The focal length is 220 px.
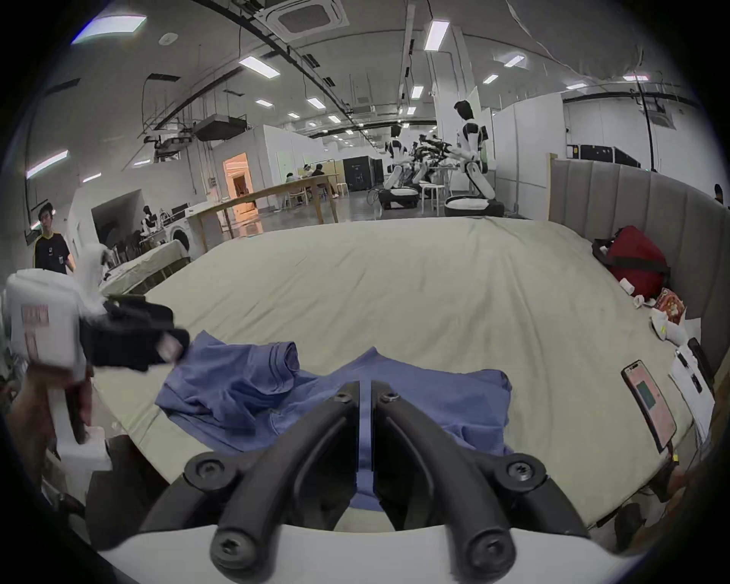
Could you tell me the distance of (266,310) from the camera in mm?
430

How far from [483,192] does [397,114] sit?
22.886 feet

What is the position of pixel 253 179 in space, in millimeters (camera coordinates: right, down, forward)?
(-3770, -3805, 5993)

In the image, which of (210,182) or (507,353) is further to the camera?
(210,182)

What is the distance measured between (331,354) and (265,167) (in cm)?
751.0

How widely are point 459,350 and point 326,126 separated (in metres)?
9.173

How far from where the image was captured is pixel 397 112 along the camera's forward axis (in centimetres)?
624.3

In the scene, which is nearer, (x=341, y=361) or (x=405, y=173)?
(x=341, y=361)

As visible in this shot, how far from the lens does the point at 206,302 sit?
0.505 metres

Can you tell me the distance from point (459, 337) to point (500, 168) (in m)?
3.915

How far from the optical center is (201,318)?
43.1cm

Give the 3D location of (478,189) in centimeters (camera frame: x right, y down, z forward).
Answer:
(134.0, -120.8, 213.5)

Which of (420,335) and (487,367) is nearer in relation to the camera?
(487,367)

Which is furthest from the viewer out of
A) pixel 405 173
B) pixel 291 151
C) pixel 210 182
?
pixel 291 151

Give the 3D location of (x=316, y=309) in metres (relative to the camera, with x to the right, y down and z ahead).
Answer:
(-0.094, 0.033, 0.411)

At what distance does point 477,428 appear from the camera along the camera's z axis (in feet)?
0.424

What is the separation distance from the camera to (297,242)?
87.4cm

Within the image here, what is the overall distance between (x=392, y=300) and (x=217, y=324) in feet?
1.240

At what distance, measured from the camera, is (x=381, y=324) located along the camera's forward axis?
34.9cm

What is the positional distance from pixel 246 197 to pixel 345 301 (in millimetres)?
2008

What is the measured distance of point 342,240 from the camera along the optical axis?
0.815m

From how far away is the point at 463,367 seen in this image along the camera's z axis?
252mm

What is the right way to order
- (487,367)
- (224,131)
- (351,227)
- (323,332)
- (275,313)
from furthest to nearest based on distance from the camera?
(224,131) > (351,227) > (275,313) > (323,332) > (487,367)
